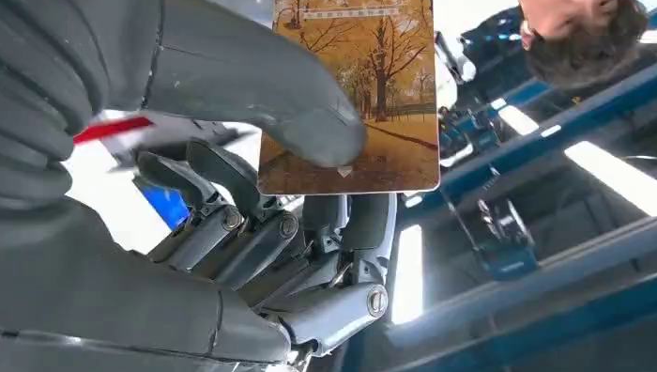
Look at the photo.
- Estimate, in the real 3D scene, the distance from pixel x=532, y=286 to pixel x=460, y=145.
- 0.90 meters
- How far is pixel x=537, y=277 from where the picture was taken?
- 2.16 meters
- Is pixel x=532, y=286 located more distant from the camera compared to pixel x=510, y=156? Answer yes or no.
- no
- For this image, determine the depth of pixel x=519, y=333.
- 2.03 meters
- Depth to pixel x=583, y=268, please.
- 2.08 meters
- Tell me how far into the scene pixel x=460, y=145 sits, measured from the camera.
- 2.10 meters
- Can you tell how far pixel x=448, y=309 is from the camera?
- 2.37 meters
